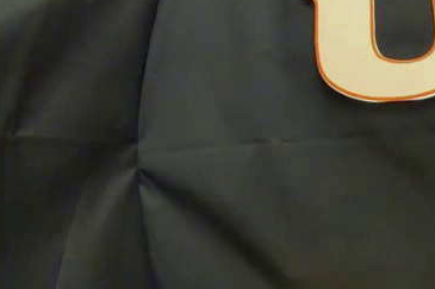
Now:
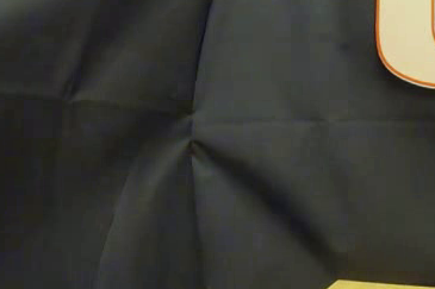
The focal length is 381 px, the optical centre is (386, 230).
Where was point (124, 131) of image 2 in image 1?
[69, 165]
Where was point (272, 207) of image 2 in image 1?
[222, 232]
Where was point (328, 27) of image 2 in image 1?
[267, 46]
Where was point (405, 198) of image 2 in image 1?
[354, 216]
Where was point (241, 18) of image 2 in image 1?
[182, 41]
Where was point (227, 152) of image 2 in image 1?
[173, 179]
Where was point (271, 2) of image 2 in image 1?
[211, 23]
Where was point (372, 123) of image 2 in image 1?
[315, 141]
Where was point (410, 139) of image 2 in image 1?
[354, 156]
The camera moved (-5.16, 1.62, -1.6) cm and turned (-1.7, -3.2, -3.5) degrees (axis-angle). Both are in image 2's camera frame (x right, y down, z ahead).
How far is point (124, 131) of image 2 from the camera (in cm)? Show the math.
In image 1: (69, 165)
Lens distortion: too large to triangulate
Depth ≈ 45.9 cm
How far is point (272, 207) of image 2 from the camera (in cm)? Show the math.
In image 1: (222, 232)
Lens distortion: too large to triangulate
Depth ≈ 69.0 cm
